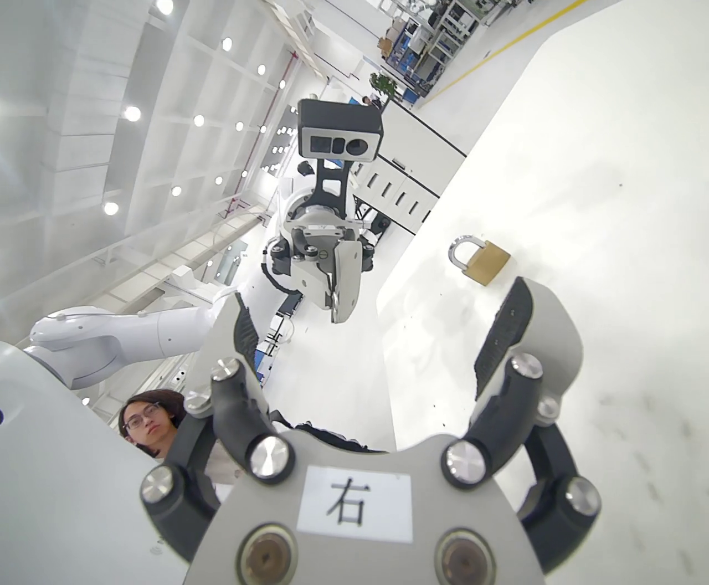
Does the brass padlock @ <482, 261> sit beyond the 60 centimeters mark from the camera?
A) No B) Yes
A)

how much behind the small silver key @ <335, 299> is the white table @ <587, 165>
A) 1.4 centimeters B) 12.5 centimeters C) 2.9 centimeters D) 6.0 centimeters
D)

Is the distance from the camera to the surface at <135, 37> greater than the distance to the surface at <499, 39>?
A) No B) Yes
A)

Pick the nearer of the surface at <239, 259> and the surface at <406, 324>.
A) the surface at <239, 259> B) the surface at <406, 324>
B)

From the camera's point of view, is the surface at <541, 394> or the surface at <395, 284> farther away?
A) the surface at <541, 394> B) the surface at <395, 284>
B)

What's the distance to the surface at <609, 142> from the camera position?
A) 73.1 centimeters B) 22.1 centimeters C) 40.2 centimeters D) 12.1 centimeters
B)

